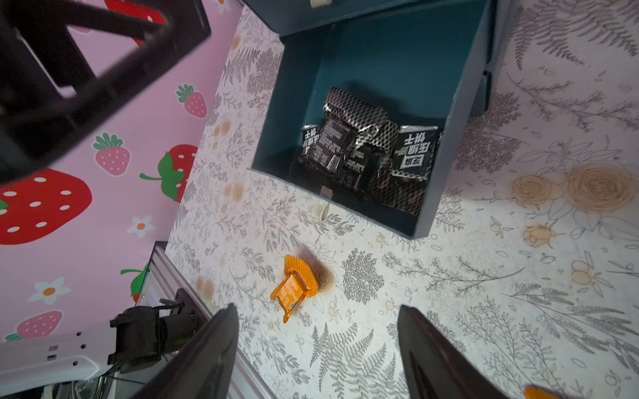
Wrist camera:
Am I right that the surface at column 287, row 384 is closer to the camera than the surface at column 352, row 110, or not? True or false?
false
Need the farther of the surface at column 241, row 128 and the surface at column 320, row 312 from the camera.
the surface at column 241, row 128
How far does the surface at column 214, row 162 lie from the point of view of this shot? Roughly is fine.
570 mm
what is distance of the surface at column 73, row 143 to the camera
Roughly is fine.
76 mm
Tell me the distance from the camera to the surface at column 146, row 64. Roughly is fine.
81 mm
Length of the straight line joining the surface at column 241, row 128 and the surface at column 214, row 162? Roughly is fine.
116 mm
